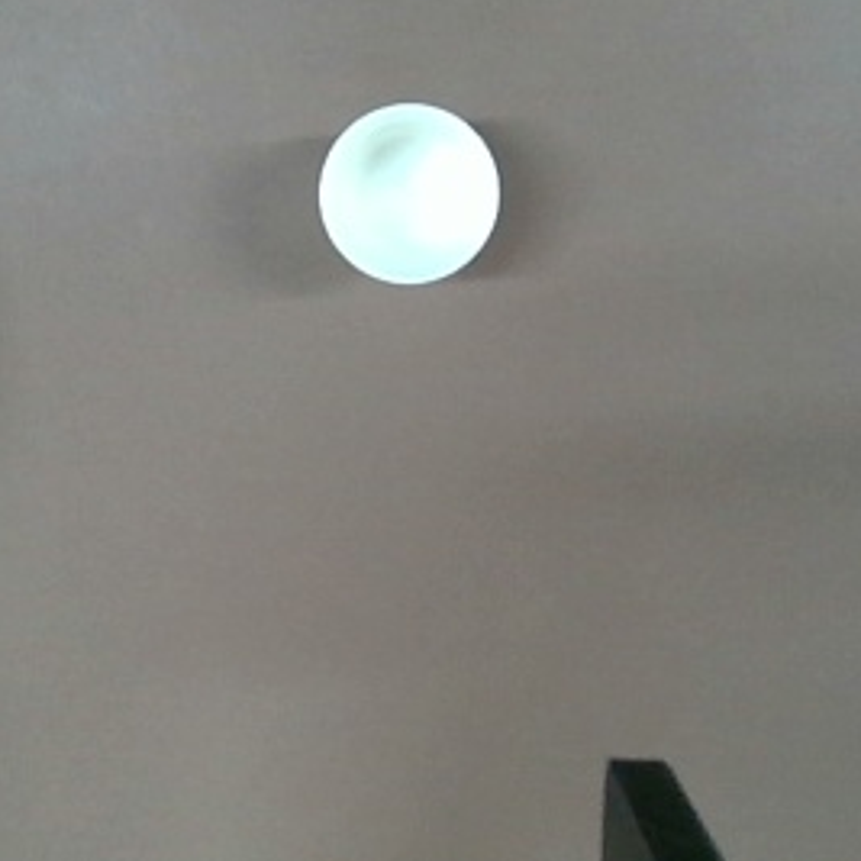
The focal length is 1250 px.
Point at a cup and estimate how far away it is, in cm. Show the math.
Position in the image: (407, 188)
Edge pixels: (409, 104), (409, 285)
Size in pixels = 285 − 104 = 181 px
True size ≈ 7.9 cm
Distance from the camera = focal length × true size ÷ size in pixels = 1250 × 7.9 ÷ 181 = 54.6 cm
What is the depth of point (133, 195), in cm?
62.9
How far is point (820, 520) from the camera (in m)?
0.637
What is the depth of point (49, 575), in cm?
66.4
